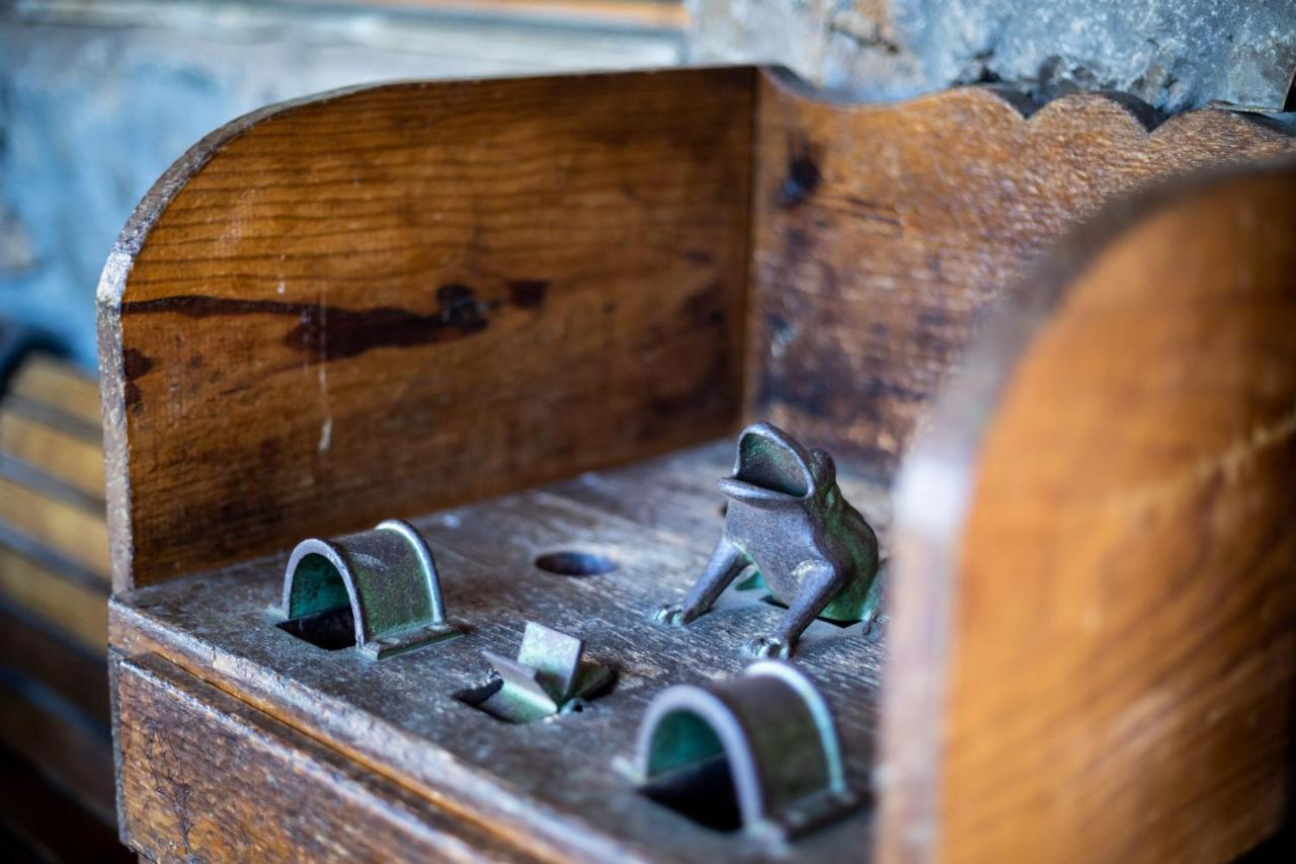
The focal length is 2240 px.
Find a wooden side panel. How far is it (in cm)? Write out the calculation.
Pixel: (421, 308)
Edge pixels: (110, 421), (748, 183)
Size in the image = sqrt((748 - 110)^2 + (421 - 183)^2) = 681 px
Real size: about 38.1 cm
Depth = focal length * real size / size in the image = 2240 * 38.1 / 681 = 125.3 cm
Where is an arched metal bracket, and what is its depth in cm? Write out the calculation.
Pixel: (749, 749)
Edge pixels: (640, 725), (842, 772)
Size in the image = sqrt((842 - 640)^2 + (772 - 725)^2) = 207 px
Real size: about 8.5 cm
Depth = focal length * real size / size in the image = 2240 * 8.5 / 207 = 92.0 cm
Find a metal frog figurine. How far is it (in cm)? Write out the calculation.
Pixel: (790, 540)
Edge pixels: (766, 423), (790, 651)
Size in the image = sqrt((790 - 766)^2 + (651 - 423)^2) = 229 px
Real size: about 11.0 cm
Depth = focal length * real size / size in the image = 2240 * 11.0 / 229 = 107.6 cm
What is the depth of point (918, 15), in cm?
135.4
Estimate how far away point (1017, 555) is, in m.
0.811
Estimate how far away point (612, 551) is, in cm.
121.7
